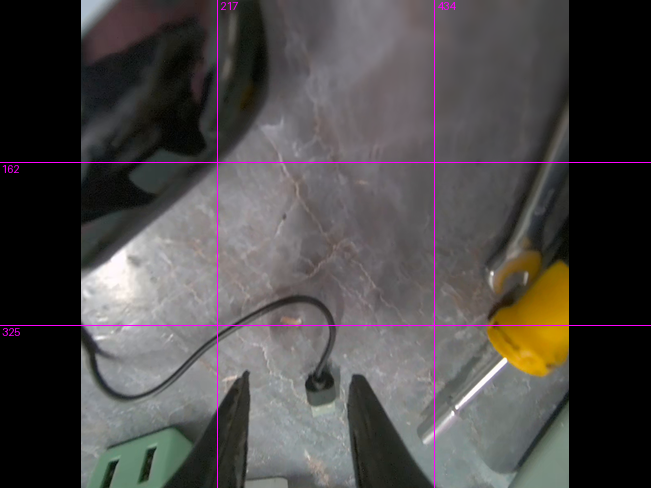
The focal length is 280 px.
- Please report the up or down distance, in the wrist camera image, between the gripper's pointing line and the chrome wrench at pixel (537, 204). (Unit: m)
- up 0.055 metres
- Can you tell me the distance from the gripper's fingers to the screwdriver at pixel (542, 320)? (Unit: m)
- 0.097 metres
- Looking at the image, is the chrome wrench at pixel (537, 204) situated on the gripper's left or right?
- right
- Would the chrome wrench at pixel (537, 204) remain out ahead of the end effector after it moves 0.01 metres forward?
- yes
